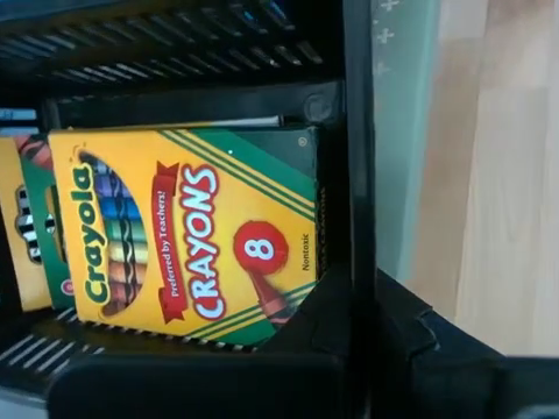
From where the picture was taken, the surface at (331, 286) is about 8.5 centimeters away.
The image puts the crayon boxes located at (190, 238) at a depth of 16.0 centimeters.
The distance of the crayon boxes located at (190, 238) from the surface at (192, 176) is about 2.6 centimeters.
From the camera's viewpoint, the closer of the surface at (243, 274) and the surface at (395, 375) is the surface at (395, 375).
